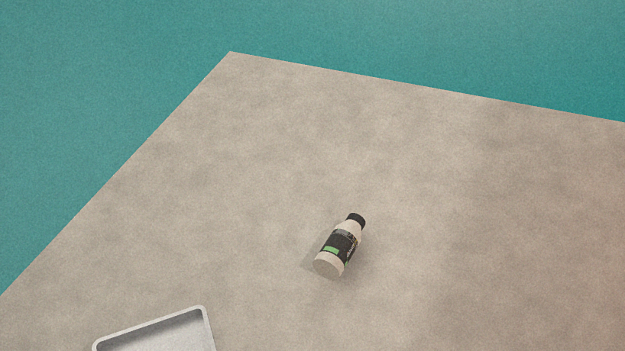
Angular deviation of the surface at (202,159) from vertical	90 deg
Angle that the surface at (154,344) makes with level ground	0 deg
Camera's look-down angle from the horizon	44 deg
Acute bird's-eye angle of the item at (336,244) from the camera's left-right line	61 deg
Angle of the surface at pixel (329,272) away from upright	0 deg
